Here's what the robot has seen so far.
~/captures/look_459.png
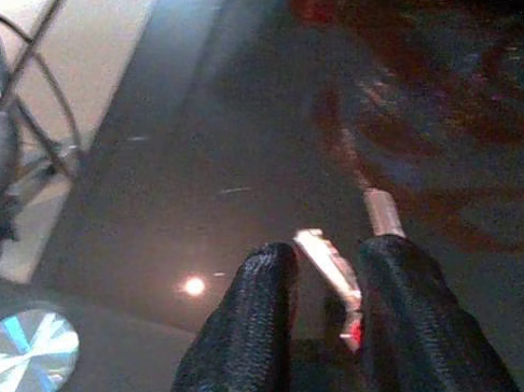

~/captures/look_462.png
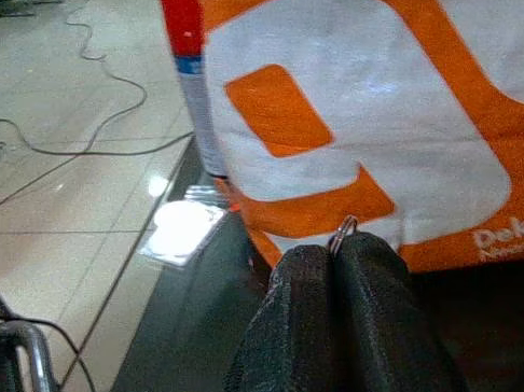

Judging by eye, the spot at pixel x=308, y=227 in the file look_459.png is 0.16m from the camera.
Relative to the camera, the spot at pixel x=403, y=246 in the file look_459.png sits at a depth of 0.09m.
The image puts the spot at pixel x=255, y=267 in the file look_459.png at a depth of 0.08m.
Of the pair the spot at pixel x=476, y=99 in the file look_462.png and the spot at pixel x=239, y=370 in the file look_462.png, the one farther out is the spot at pixel x=476, y=99 in the file look_462.png.
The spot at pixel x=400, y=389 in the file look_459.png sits 0.07m from the camera.
